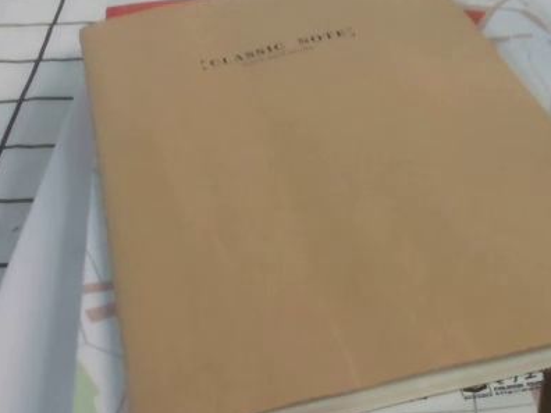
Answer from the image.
Input: Checking: how far is the brown notebook at [355, 171] from my camera right now? Tell me briefly.
Output: The depth of the brown notebook at [355, 171] is 0.288 m.
Input: Checking: how far is the spot at [17, 232] from my camera right now? Tell me briefly.
Output: The depth of the spot at [17, 232] is 0.361 m.
Input: Checking: how far is the spot at [277, 17] from my camera right now? Tell me briefly.
Output: The depth of the spot at [277, 17] is 0.381 m.
Input: Checking: how far is the spot at [81, 239] from my camera right now? Tell me briefly.
Output: The depth of the spot at [81, 239] is 0.313 m.
Input: Checking: how far is the spot at [299, 210] from my camera right now? Tell me briefly.
Output: The depth of the spot at [299, 210] is 0.277 m.
Input: Checking: how far is the spot at [77, 29] from my camera right now? Tell me briefly.
Output: The depth of the spot at [77, 29] is 0.499 m.
Input: How far is the spot at [536, 102] from where the picture was taken? Tell me briefly.
Output: The distance between the lens and the spot at [536, 102] is 0.310 m.
Input: depth from camera for the spot at [157, 383]
Tell me briefly.
Output: Measured from the camera, the spot at [157, 383] is 0.231 m away.
